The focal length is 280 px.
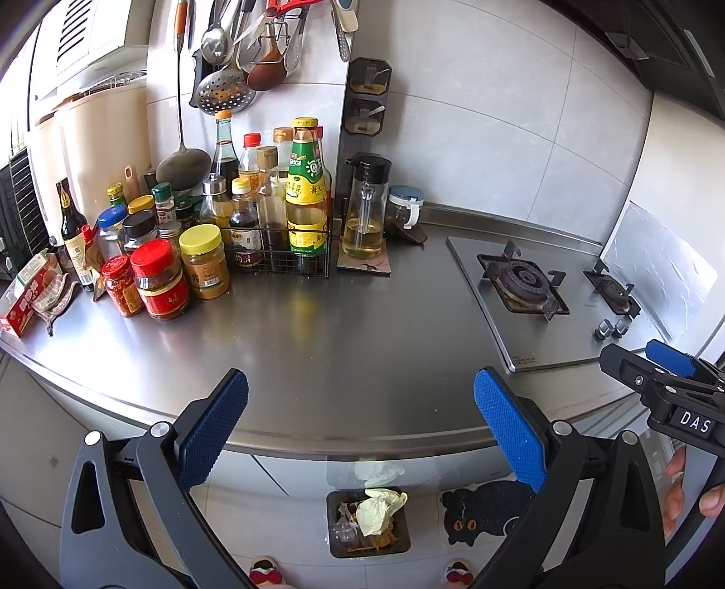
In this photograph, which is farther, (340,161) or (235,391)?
(340,161)

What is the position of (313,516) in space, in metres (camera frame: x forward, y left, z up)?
(0.746, 0.176, -0.804)

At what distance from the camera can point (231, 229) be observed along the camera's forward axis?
1.350ft

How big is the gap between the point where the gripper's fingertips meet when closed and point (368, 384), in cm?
22.8

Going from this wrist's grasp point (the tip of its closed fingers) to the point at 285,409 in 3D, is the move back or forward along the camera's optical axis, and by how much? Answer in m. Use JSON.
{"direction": "forward", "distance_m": 0.169}

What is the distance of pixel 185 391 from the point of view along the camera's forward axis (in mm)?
289

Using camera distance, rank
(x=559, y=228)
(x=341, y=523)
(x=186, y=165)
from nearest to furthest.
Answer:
1. (x=186, y=165)
2. (x=341, y=523)
3. (x=559, y=228)

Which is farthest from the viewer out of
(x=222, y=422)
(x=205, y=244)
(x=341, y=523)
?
(x=341, y=523)

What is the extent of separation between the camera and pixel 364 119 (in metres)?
0.492

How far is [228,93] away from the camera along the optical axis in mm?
353

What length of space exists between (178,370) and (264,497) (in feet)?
2.632

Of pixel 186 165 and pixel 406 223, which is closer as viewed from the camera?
pixel 186 165

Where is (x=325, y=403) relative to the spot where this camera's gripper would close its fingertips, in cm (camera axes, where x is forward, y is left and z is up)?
(18.5, 4.5, -9.9)

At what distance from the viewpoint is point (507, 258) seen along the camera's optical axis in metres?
0.619

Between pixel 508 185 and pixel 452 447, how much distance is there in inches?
27.46

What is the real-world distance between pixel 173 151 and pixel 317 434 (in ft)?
1.996

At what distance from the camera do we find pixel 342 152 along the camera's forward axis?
613mm

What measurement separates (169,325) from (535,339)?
617 mm

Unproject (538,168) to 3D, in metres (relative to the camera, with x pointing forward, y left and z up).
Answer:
(0.636, -0.514, 0.359)

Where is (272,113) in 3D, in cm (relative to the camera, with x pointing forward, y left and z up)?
(43.3, 17.2, 34.1)

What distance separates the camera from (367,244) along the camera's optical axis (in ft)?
1.735

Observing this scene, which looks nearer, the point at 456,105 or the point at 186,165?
the point at 186,165

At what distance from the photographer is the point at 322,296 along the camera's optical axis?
0.458m

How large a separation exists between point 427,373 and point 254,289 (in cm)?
30.7

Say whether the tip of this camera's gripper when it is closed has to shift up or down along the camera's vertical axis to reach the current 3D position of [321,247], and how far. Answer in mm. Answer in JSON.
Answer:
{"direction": "up", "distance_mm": 110}

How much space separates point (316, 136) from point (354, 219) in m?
0.177

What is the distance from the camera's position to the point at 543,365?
0.379 metres
